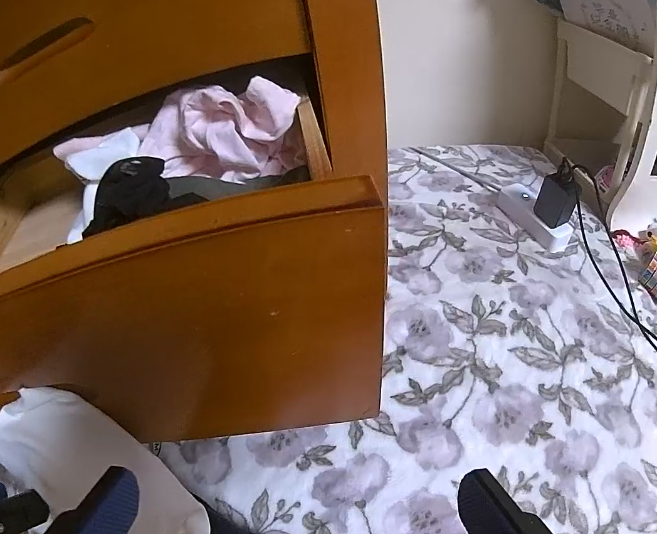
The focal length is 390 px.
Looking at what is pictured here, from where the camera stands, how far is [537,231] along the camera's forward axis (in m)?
0.482

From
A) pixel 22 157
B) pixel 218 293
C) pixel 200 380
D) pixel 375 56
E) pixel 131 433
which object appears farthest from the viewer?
pixel 22 157

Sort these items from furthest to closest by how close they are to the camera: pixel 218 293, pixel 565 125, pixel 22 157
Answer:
pixel 565 125, pixel 22 157, pixel 218 293

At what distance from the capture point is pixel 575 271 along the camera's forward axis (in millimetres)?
446

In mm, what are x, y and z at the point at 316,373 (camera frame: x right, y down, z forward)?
(-5, 48, 170)

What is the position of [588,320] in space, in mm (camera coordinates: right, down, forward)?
(319, 44, 390)

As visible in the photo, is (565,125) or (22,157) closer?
(22,157)

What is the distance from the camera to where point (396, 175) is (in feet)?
2.012

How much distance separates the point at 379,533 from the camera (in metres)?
0.258

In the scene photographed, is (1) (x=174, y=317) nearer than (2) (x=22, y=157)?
Yes

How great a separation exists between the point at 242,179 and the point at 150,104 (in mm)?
128

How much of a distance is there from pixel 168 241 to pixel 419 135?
26.10 inches

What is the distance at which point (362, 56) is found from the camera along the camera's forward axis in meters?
0.252

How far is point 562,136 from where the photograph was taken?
69.5cm

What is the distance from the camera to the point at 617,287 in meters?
0.423

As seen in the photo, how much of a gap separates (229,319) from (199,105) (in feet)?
0.624

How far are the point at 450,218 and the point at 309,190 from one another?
45.1 centimetres

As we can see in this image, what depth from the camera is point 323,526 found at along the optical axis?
0.266m

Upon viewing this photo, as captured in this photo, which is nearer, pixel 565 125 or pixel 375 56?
pixel 375 56

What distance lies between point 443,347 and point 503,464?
13.6cm

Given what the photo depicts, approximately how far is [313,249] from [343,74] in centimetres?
19.9

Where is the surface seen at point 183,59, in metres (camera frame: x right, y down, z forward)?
(-0.099, -0.160, 0.241)

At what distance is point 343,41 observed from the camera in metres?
0.243
